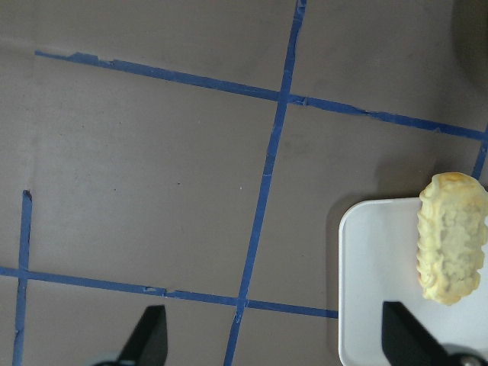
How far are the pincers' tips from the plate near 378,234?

28.2 cm

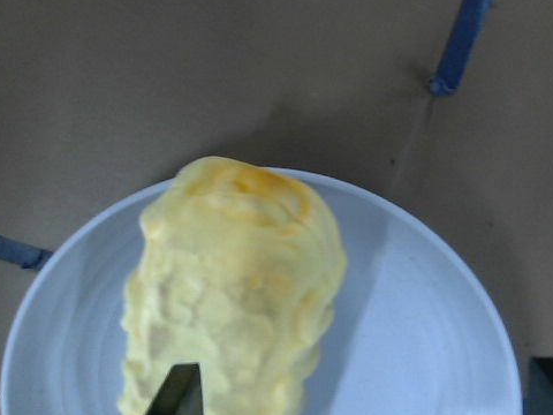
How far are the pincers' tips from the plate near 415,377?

7.2 cm

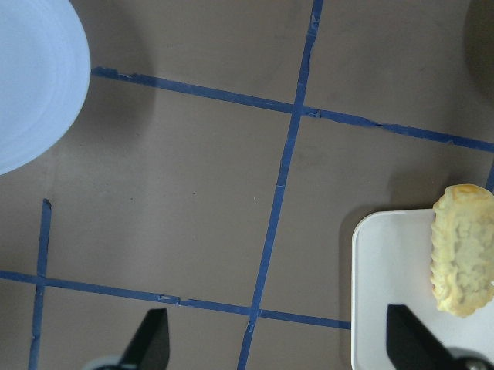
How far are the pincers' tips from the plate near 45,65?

34.4 cm

